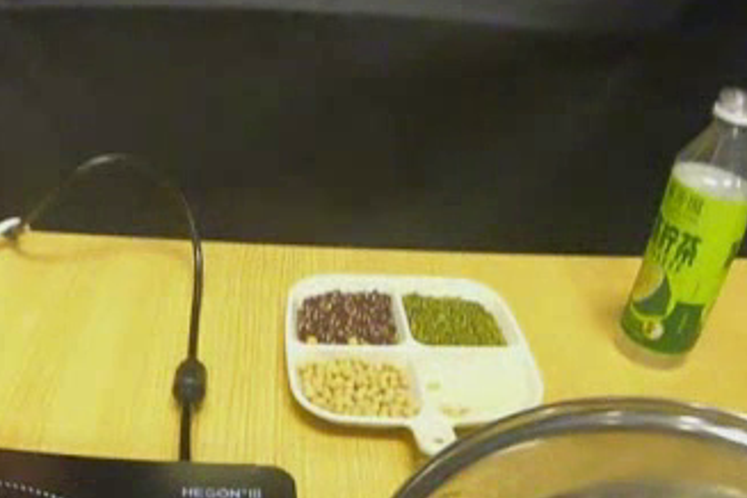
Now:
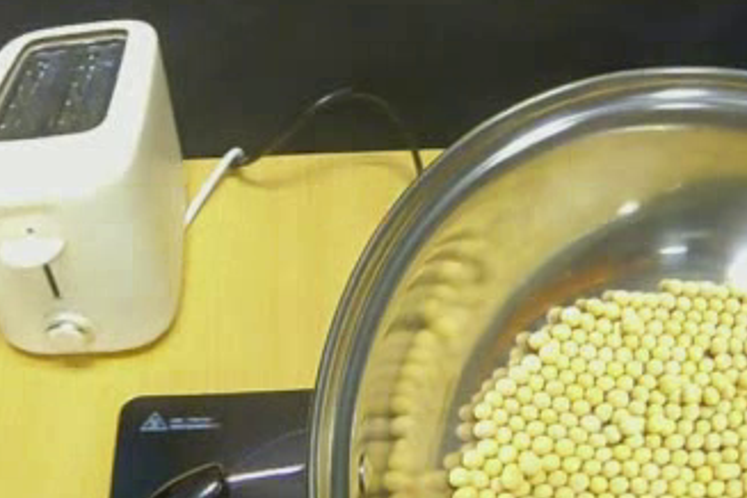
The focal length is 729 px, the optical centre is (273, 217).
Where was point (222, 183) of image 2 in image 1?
out of view
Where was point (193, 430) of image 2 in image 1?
out of view
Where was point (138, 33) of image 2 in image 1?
out of view
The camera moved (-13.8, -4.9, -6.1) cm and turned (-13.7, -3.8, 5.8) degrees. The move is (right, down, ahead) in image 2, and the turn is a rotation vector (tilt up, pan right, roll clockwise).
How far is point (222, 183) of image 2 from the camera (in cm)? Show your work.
Same point in image 1: out of view, so can't triangulate
Depth by eye ≈ 60.0 cm
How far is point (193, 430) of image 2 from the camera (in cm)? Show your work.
Same point in image 1: out of view, so can't triangulate
Depth by eye ≈ 35.5 cm
